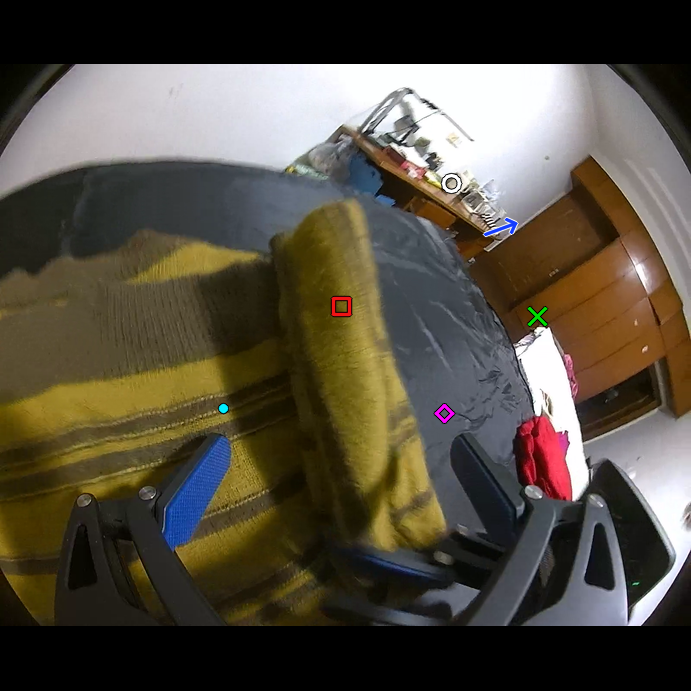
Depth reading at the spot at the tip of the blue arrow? About 2702 mm.
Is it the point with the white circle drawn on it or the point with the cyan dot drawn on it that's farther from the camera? The farther one is the point with the white circle drawn on it.
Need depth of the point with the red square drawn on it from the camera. It's roughly 130 mm from the lens.
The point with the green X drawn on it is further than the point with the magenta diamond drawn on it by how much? Roughly 2396 mm farther from the camera.
